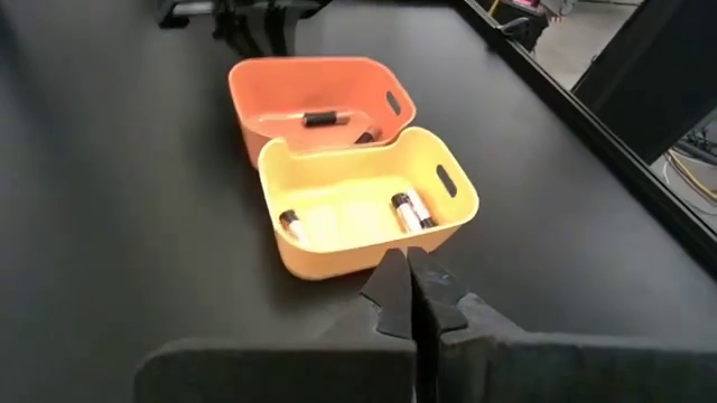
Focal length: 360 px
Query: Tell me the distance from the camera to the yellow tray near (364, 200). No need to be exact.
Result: 35 centimetres.
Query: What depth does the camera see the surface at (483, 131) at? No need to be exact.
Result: 47 centimetres.
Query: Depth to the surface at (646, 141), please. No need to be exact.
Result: 105 centimetres.
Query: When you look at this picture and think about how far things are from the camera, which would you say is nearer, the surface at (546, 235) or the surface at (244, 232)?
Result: The surface at (244, 232).
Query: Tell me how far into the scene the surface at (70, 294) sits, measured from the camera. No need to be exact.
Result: 25 centimetres.
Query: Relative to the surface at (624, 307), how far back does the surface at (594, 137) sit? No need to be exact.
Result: 18 centimetres.
